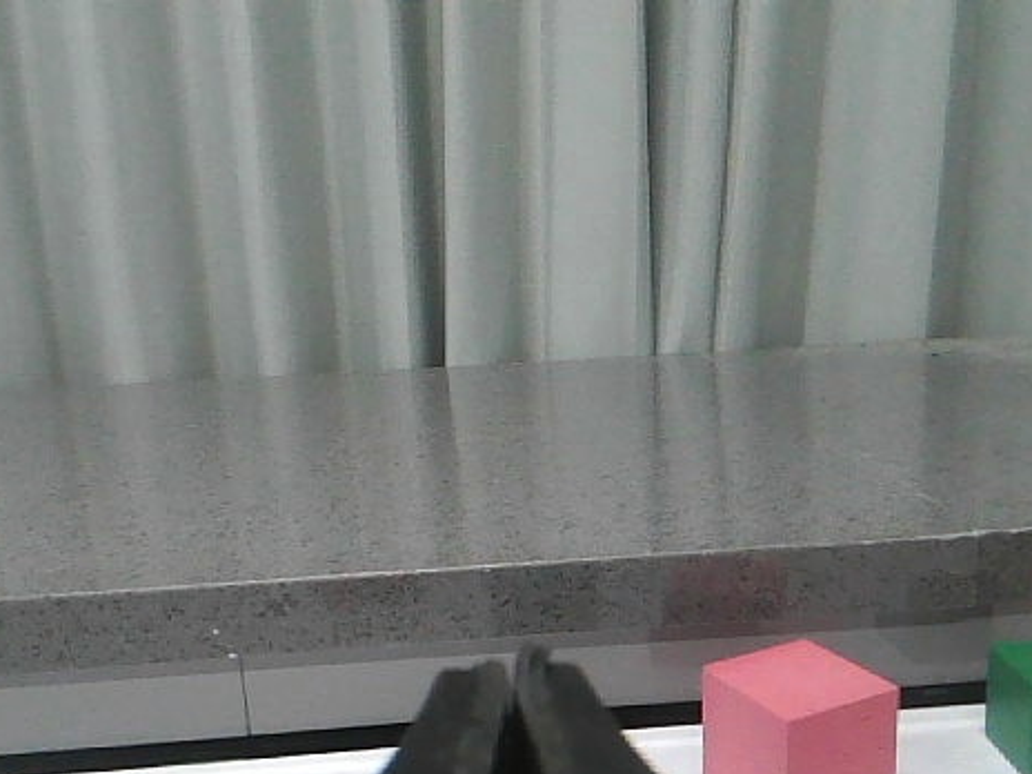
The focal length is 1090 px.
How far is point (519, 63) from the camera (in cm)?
109.9
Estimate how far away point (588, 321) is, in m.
1.147
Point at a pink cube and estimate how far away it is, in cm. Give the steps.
Location: (799, 721)
Edge pixels: (703, 742), (895, 742)
Size in the image = 895 - 703 = 192 px
Physical size ≈ 8.3 cm
Distance from the camera = focal length × physical size / size in the image = 1090 × 8.3 / 192 = 47.1 cm
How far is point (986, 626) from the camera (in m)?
0.564
